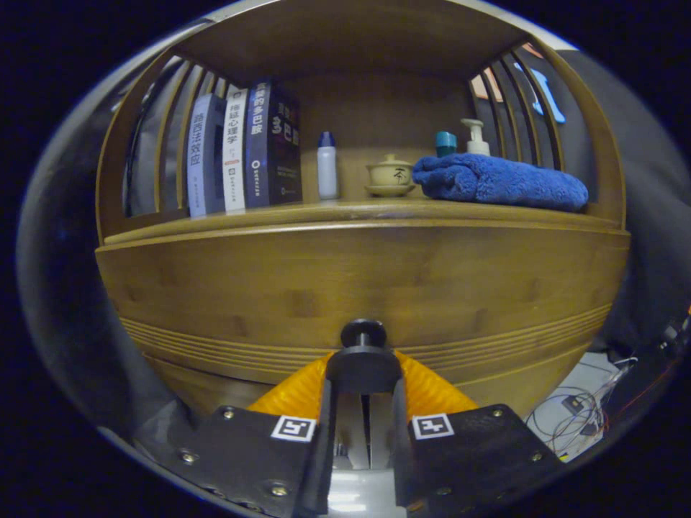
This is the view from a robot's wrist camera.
| pixel (258, 263) depth (from camera) (centimetres) | 12.9 |
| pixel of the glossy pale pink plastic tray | Not visible. |
| estimated 3D distance, the teal-capped container @ (445, 142) to pixel (330, 339) (centimetres) | 40.1 |
| cabinet (x, y) | (188, 375) |
| the folded blue towel range from camera (centimetres) | 15.2 |
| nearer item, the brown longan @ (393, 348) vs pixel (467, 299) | Brown longan not visible. |
